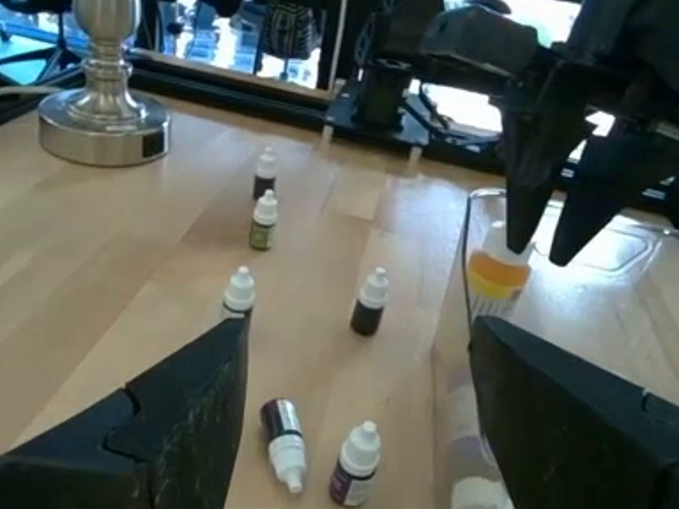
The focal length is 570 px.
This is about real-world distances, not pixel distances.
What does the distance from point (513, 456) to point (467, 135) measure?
67.6 centimetres

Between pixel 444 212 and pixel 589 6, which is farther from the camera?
pixel 444 212

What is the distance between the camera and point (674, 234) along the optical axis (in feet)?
2.131

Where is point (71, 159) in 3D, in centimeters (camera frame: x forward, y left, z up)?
(51.3, 25.1, 8.8)

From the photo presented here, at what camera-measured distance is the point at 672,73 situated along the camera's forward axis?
23.5cm

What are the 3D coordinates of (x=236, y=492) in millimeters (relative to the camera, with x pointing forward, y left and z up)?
(271, 50, -113)

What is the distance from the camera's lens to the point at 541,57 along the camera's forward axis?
269 millimetres

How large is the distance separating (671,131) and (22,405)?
13.57 inches

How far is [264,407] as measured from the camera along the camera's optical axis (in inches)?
11.85

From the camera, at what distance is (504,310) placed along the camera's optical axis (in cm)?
35.5

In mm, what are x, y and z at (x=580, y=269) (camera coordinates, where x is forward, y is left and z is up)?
(544, -220, -14)

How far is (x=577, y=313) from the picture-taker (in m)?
0.475

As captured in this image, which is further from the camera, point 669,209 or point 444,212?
point 669,209

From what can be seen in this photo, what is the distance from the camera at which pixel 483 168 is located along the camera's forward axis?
70.3cm

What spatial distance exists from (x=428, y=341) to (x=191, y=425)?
0.342m

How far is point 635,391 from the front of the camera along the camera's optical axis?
7.6 cm

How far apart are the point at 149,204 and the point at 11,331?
18.2 centimetres

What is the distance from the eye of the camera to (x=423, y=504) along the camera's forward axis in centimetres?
29.0

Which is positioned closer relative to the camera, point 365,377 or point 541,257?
point 365,377

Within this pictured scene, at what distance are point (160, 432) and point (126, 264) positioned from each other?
0.363 metres

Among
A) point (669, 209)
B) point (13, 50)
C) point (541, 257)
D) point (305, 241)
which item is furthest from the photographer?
point (13, 50)

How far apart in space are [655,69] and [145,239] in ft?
1.126

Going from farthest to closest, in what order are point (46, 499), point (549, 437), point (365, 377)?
point (365, 377) > point (549, 437) > point (46, 499)
